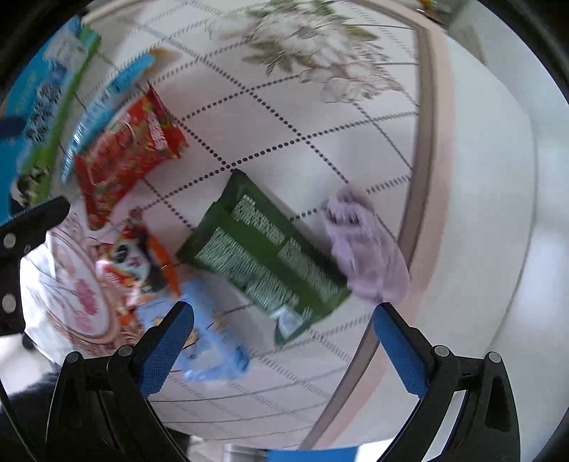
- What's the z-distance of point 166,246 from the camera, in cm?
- 16.3 cm
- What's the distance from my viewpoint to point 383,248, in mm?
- 159 mm
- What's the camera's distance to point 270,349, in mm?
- 185 mm
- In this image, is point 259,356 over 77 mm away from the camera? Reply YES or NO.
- YES
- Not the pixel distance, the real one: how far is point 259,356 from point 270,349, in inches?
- 0.5 in
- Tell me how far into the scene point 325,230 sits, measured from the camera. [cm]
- 16.4 cm
